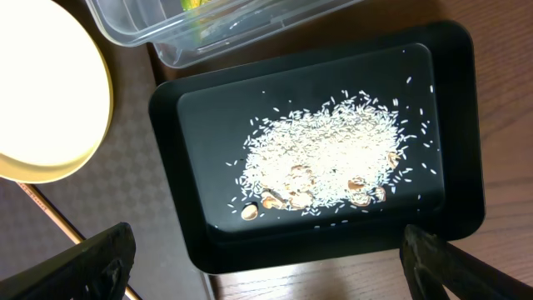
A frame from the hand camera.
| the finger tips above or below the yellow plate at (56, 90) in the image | below |
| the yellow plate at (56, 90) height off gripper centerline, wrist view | 1.2 centimeters up |
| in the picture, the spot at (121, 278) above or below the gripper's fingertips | below |
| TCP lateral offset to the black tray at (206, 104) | 5.9 centimeters left |
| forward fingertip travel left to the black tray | 19.0 centimeters |
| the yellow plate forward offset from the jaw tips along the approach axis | 20.2 centimeters |
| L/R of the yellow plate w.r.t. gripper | left |
